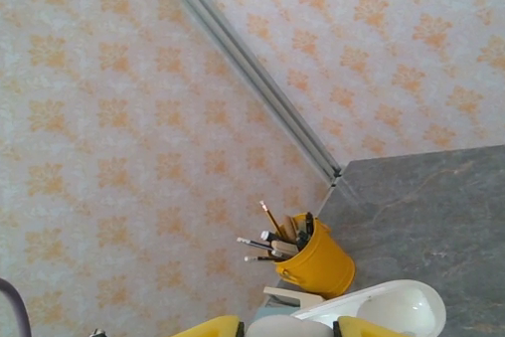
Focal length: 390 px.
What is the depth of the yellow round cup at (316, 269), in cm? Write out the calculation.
True size ≈ 8.7 cm
Edges: (302, 287), (338, 245)
Size in pixels = √((338 − 302)² + (287 − 245)²) = 55 px
Depth = focal length × true size / size in pixels = 390 × 8.7 / 55 = 61.7 cm
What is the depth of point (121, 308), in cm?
62.5
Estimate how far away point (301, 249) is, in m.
0.590
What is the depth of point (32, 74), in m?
0.554
